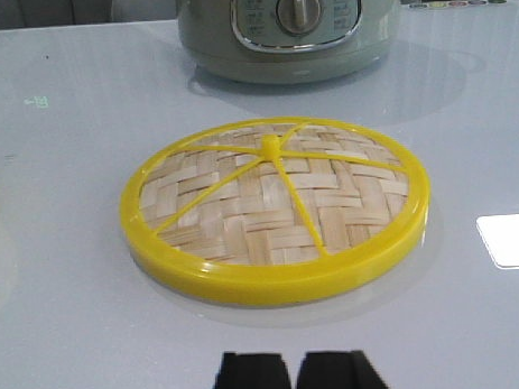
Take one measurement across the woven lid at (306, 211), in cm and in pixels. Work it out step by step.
True size: about 21.0 cm
Opposite edges: (120, 211), (428, 211)
Apparent size = 428 - 120 = 308 px
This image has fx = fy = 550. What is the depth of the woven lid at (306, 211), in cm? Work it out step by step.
Distance = focal length * true size / apparent size = 550 * 21.0 / 308 = 37.5 cm
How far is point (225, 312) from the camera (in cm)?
33.0
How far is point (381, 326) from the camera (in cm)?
31.3
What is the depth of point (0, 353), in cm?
31.1
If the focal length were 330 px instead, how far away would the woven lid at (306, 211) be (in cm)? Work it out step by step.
Distance = focal length * true size / apparent size = 330 * 21.0 / 308 = 22.5 cm
